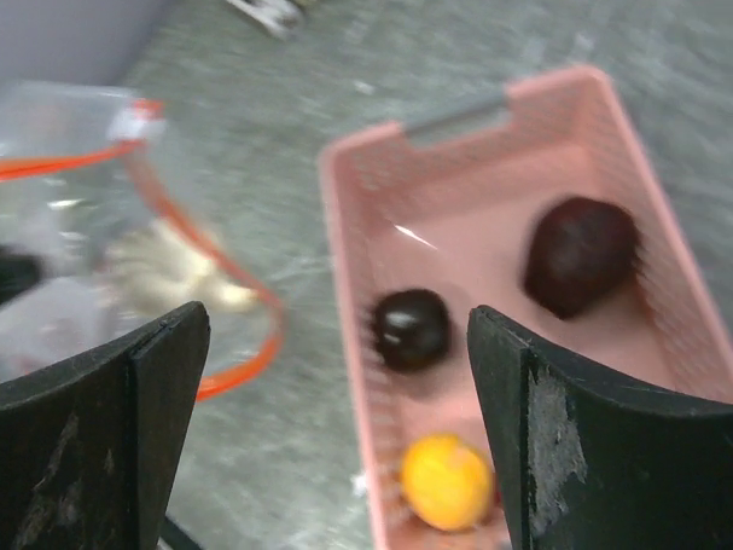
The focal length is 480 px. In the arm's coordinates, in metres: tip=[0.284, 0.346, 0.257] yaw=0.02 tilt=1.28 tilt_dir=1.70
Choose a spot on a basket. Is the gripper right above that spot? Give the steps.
Basket: at (436, 216)
Where the gripper would land: (453, 389)
Offset right in the picture ~ -0.004 m
Offset up in the picture ~ 0.144 m
Picture right, in the arm's axes = (cos(yaw), sin(yaw)) = (cos(0.02), sin(0.02)) = (1.000, 0.020)
Picture up, in the arm's axes = (-sin(yaw), cos(yaw)) = (-0.020, 1.000)
Move = offset right * picture right + offset up * picture up = -0.004 * (1.000, 0.020) + 0.144 * (-0.020, 1.000) = (-0.007, 0.144) m
Goal = tip + move = (0.284, 0.346) + (-0.007, 0.144) = (0.277, 0.490) m
Distance to move = sqrt((-0.007)**2 + 0.144**2) = 0.144 m
Lined up (within 0.02 m)? 0.144 >= 0.02, so no
